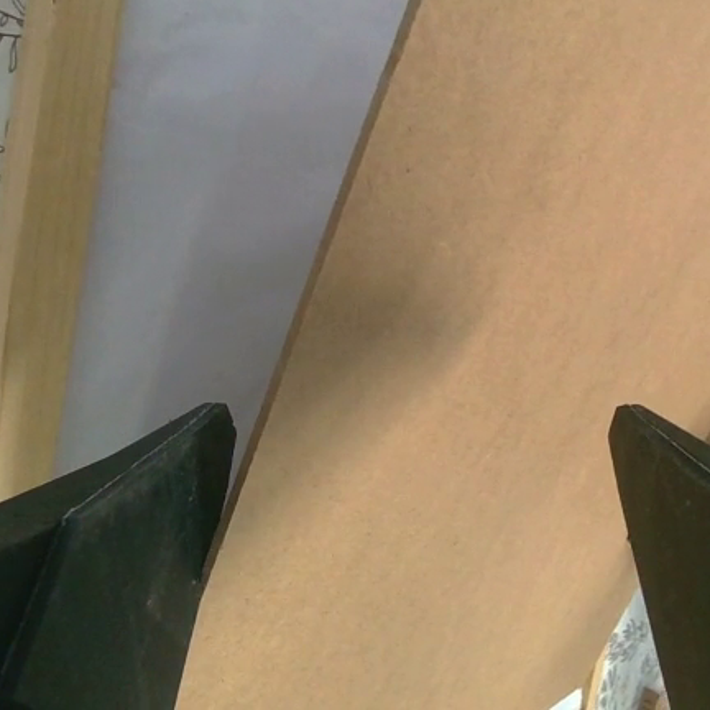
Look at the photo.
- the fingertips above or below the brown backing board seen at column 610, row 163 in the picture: below
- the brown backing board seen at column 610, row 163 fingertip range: 8.4 cm
